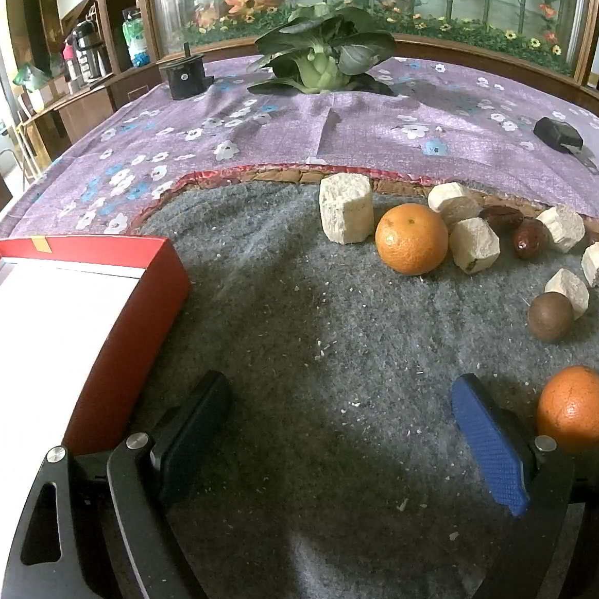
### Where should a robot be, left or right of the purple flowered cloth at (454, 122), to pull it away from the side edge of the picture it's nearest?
Left

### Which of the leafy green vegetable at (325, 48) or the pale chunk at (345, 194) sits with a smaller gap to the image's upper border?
The leafy green vegetable

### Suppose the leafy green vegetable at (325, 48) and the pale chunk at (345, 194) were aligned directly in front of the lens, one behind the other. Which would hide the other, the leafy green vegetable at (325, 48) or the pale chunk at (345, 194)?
The pale chunk

